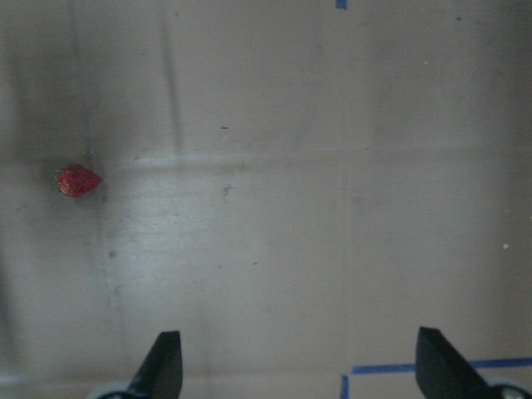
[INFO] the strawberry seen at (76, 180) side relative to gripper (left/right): left
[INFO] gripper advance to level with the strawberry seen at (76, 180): 21.1 cm
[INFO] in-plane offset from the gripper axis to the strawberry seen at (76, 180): left by 19.6 cm and up by 5.5 cm
